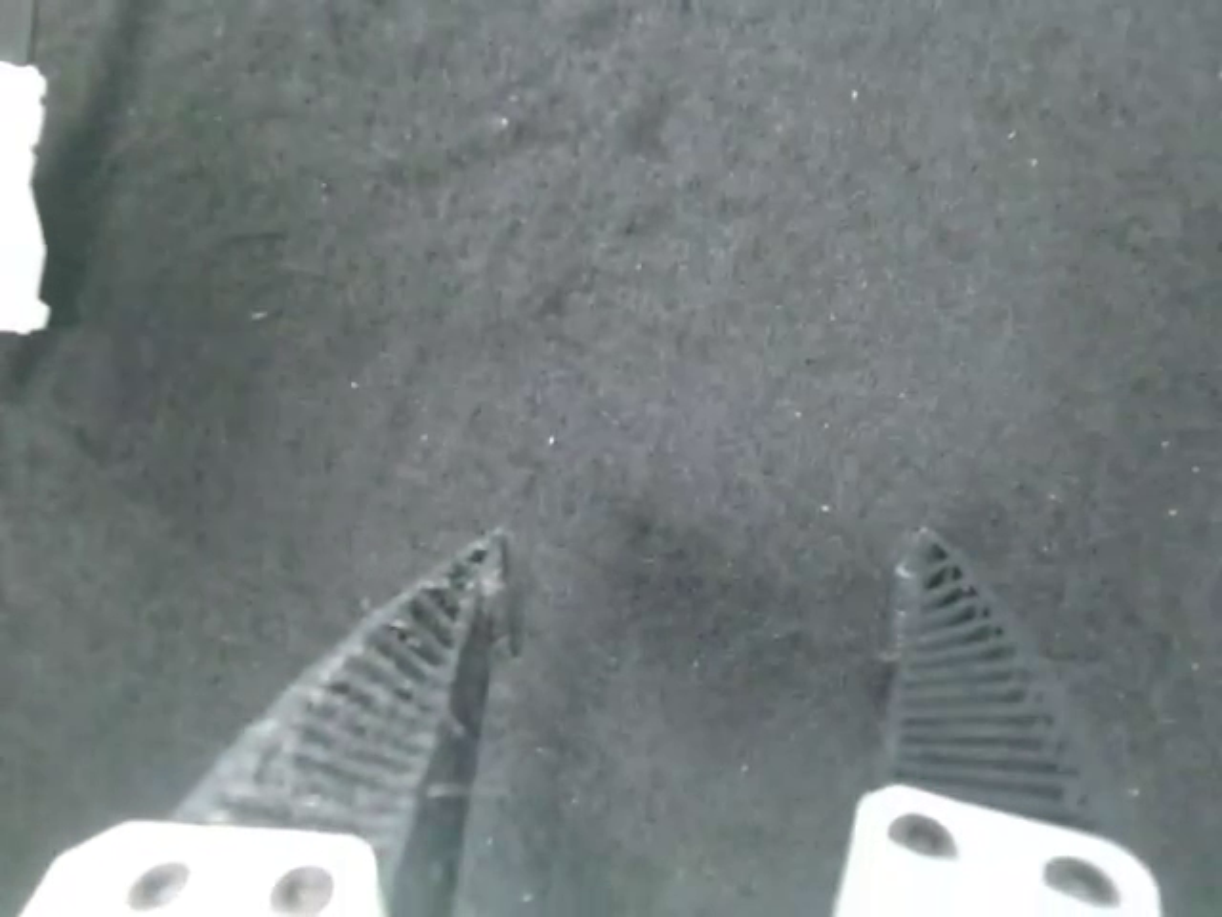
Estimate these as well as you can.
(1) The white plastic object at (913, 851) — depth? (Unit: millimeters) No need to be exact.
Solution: About 75 mm from the camera.
